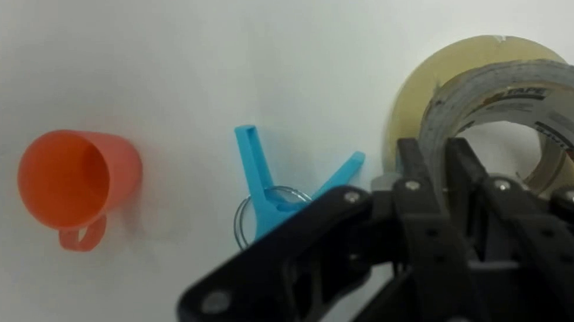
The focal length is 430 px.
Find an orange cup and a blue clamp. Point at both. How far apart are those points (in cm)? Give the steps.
Orange cup: pixel (81, 168), depth: about 27.0 cm
Blue clamp: pixel (274, 208), depth: about 25.6 cm
Offset in the image plane: about 12.5 cm
Depth offset = 27.0 - 25.6 = 1.4 cm
Straight-line distance = sqrt(offset in the image plane^2 + depth offset^2) = sqrt(12.5^2 + 1.4^2) = 12.6 cm
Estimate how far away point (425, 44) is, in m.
0.259
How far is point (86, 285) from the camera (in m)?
0.294
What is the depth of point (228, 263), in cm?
9.5
